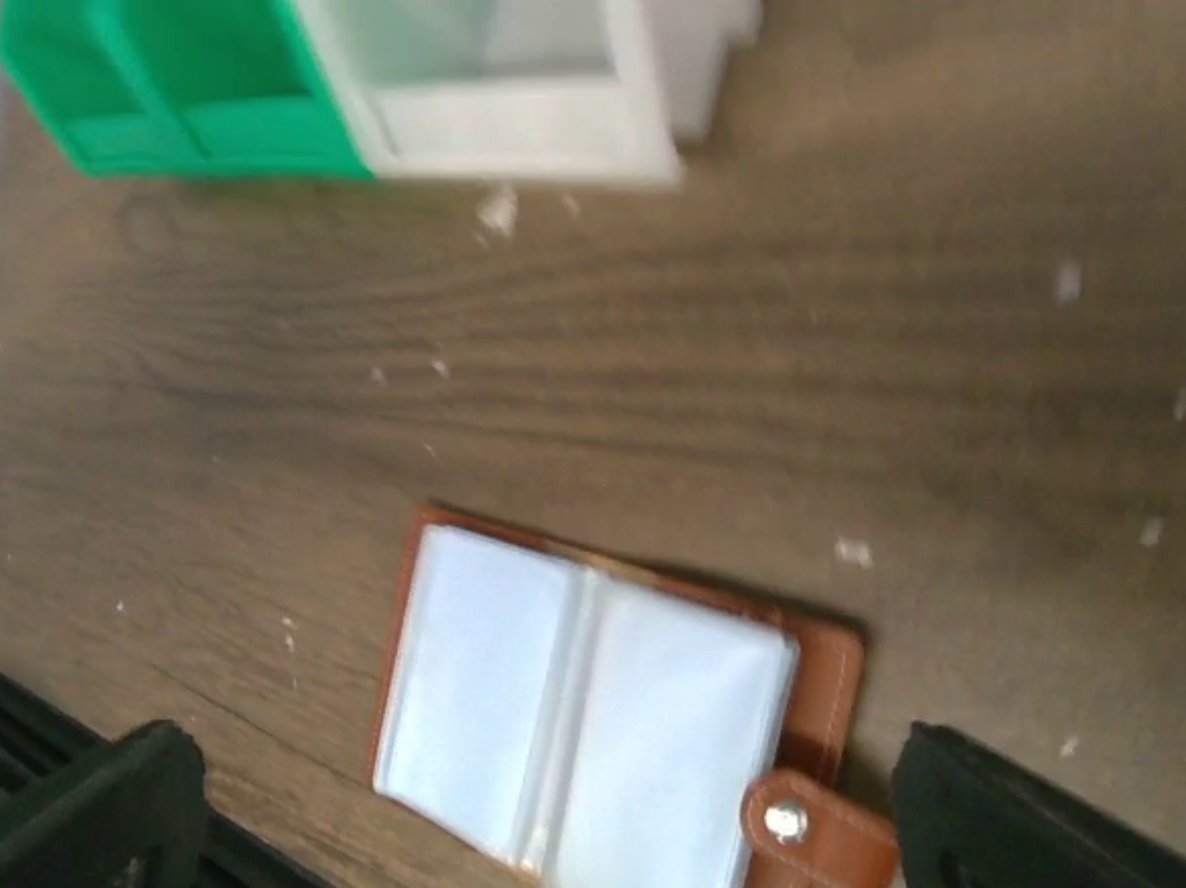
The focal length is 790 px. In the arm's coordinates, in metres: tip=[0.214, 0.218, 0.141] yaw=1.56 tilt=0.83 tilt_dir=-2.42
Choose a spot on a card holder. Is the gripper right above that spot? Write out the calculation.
Card holder: pixel (544, 690)
Spot straight below the gripper: (850, 686)
Gap right in the picture ~ -0.085 m
Gap up in the picture ~ -0.006 m
Picture right, in the arm's axes = (cos(yaw), sin(yaw)) = (cos(1.56), sin(1.56)) = (0.011, 1.000)
Picture up, in the arm's axes = (-sin(yaw), cos(yaw)) = (-1.000, 0.011)
Move = gap right * picture right + gap up * picture up = -0.085 * (0.011, 1.000) + (-0.006) * (-1.000, 0.011) = (0.005, -0.085) m
Goal = tip + move = (0.214, 0.218) + (0.005, -0.085) = (0.219, 0.133) m
Length of the move = sqrt(0.005**2 + (-0.085)**2) = 0.085 m
Lined up (within 0.02 m)? 0.085 >= 0.02, so no
